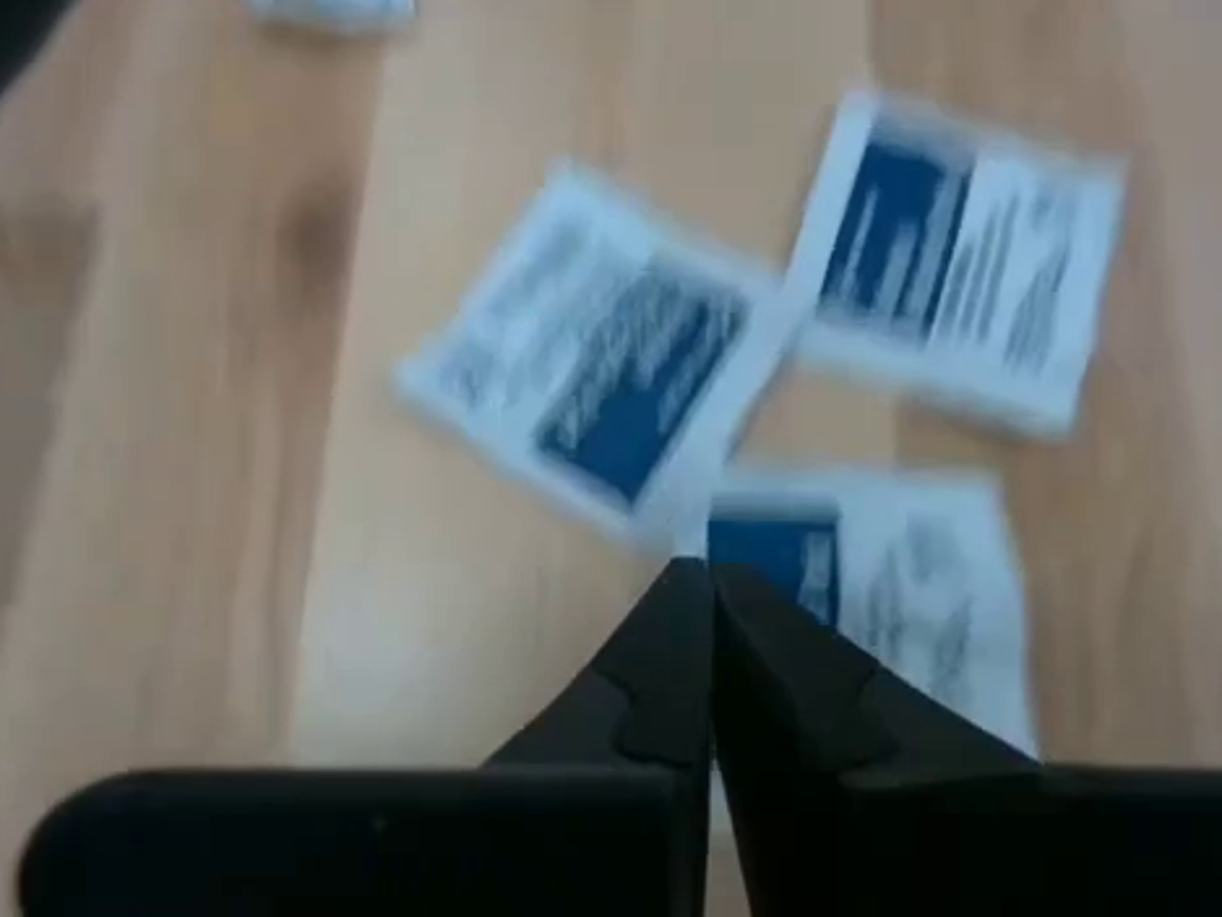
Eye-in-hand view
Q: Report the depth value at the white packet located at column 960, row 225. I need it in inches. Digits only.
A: 5.3
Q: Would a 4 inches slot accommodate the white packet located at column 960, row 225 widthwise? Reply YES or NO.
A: YES
